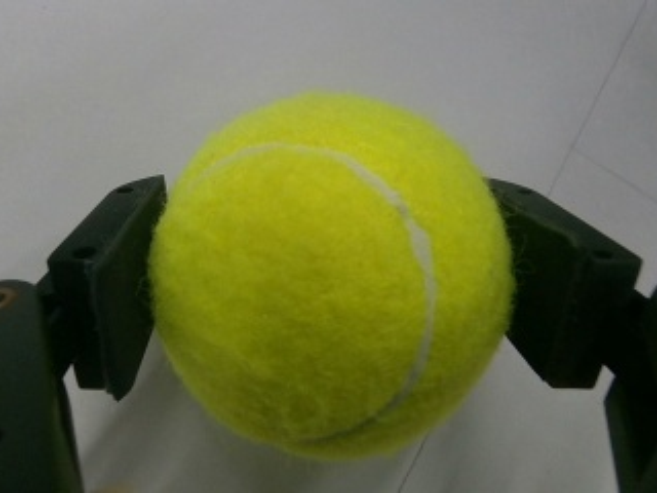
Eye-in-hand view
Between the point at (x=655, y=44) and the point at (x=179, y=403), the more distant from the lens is the point at (x=655, y=44).
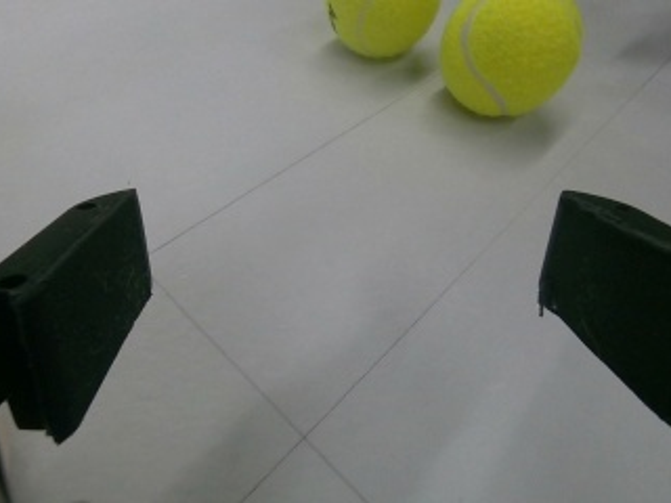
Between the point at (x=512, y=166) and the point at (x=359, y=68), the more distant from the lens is the point at (x=359, y=68).
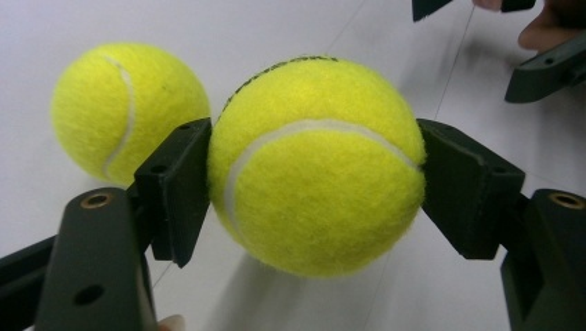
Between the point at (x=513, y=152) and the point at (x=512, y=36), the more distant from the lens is the point at (x=512, y=36).
